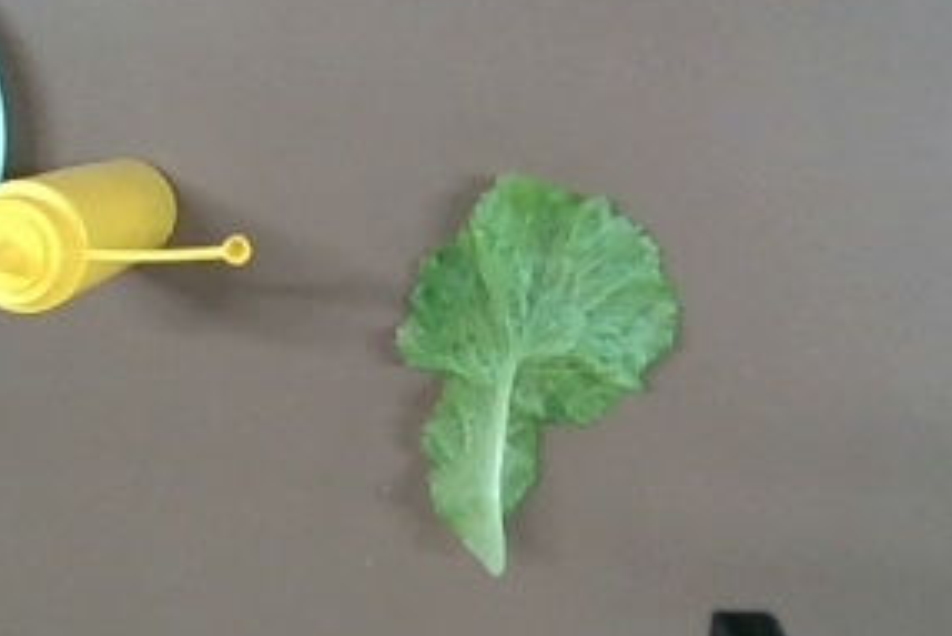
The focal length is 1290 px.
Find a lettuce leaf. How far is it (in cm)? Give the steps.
Location: (520, 334)
Edges: (427, 467), (619, 207)
Size in pixels = √((619 − 427)² + (467 − 207)²) = 323 px
Actual size ≈ 14.6 cm
Distance from the camera = focal length × actual size ÷ size in pixels = 1290 × 14.6 ÷ 323 = 58.3 cm
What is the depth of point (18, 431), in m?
0.610
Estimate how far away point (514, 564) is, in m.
0.608
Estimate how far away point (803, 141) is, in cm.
58.7
